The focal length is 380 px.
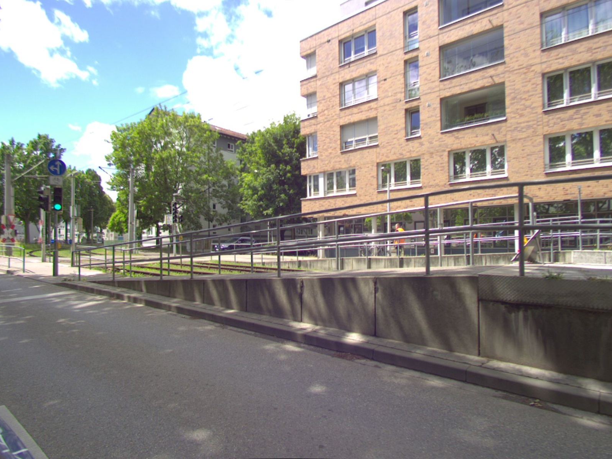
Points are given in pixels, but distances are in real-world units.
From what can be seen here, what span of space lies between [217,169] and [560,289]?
139 feet

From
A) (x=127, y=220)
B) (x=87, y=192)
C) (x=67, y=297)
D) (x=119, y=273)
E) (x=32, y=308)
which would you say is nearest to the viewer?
(x=32, y=308)

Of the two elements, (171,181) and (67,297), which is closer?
(67,297)

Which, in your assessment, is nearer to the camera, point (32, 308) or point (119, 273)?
point (32, 308)

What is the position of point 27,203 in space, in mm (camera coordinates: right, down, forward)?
(-36303, -3327, 48414)

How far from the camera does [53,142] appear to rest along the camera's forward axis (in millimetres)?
52584

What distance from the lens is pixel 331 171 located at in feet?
83.7

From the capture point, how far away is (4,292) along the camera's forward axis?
10.2m

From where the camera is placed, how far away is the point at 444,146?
20.5m

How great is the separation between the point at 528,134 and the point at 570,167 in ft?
7.42

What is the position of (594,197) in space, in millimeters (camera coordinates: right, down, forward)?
(12469, -1343, 17031)

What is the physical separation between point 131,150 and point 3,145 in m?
24.3

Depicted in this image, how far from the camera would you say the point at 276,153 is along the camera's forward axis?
28.9 metres

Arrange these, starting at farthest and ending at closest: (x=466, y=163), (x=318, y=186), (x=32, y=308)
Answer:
(x=318, y=186), (x=466, y=163), (x=32, y=308)

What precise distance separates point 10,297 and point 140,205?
1213 inches

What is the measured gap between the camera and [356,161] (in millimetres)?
24014

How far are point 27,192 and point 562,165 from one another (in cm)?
5718

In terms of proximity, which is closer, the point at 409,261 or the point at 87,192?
the point at 409,261

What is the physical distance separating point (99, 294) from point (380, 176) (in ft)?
58.2

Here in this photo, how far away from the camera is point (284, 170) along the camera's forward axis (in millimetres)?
29036

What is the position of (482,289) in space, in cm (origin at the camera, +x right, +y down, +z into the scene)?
(178, 59, 391)

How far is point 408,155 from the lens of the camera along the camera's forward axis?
21.8 meters

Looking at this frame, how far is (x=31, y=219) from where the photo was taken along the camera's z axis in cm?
5135
